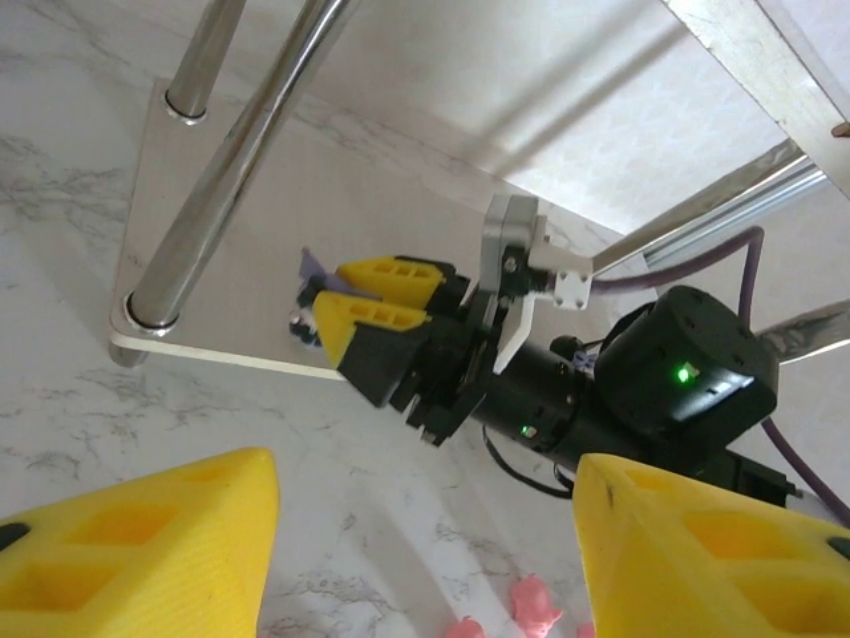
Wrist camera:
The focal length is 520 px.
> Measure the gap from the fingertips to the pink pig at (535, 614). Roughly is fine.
403mm
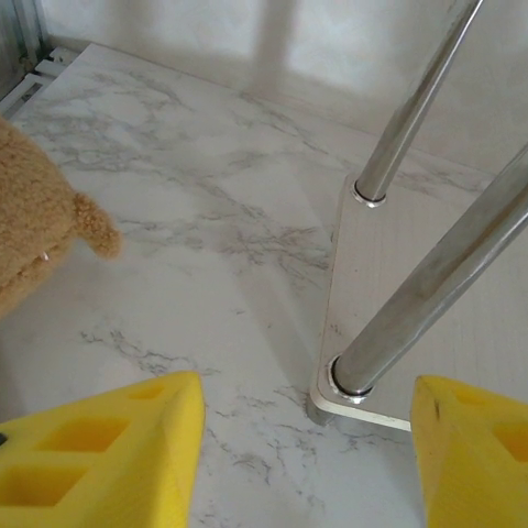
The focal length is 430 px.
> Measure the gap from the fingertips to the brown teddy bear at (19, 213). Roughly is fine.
222mm
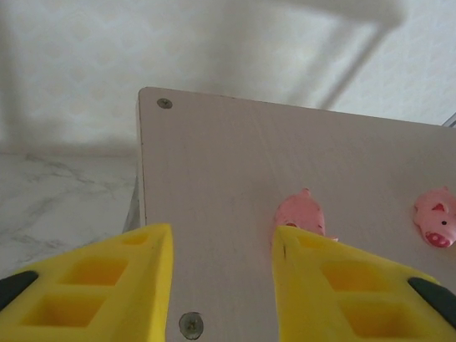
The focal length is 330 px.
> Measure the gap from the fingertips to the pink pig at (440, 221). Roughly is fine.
218mm
